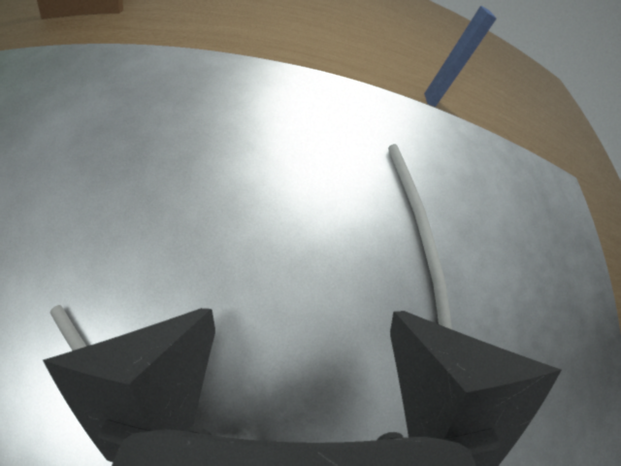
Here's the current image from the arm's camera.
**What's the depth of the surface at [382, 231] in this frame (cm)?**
The surface at [382, 231] has a depth from the camera of 16 centimetres.

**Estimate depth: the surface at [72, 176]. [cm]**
From where the picture was taken, the surface at [72, 176] is about 13 centimetres away.

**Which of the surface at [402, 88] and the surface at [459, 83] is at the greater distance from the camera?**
Between the surface at [459, 83] and the surface at [402, 88], the one that lies farther from the camera is the surface at [459, 83].

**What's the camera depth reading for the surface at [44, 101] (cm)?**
From the viewpoint of this photo, the surface at [44, 101] is 14 centimetres away.

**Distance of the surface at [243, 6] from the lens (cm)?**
Looking through the camera, the surface at [243, 6] is about 186 centimetres away.

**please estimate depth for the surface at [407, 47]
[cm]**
The depth of the surface at [407, 47] is 213 centimetres.

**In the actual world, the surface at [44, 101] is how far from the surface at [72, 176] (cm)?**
Between the surface at [44, 101] and the surface at [72, 176], the distance is 8 centimetres.

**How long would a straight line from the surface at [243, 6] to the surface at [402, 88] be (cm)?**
The straight-line distance between the surface at [243, 6] and the surface at [402, 88] is 134 centimetres.

